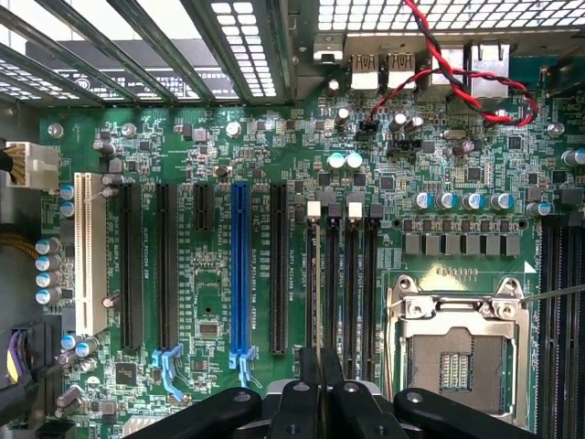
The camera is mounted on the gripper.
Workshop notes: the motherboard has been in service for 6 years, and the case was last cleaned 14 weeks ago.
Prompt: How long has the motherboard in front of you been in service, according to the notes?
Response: 6 years

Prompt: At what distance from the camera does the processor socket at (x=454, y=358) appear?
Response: It's 0.19 m away.

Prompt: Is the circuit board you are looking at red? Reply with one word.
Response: No

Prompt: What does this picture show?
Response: It shows a green computer motherboard inside a metal case, with your black gripper at the bottom edge.

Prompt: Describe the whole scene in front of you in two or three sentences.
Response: A green motherboard sits inside an open metal computer case, with black, white and blue expansion slots on the left and a processor socket with a metal frame on the lower right. A twisted red and black wire hangs over the ports at the top. Your black gripper reaches in from the bottom edge.

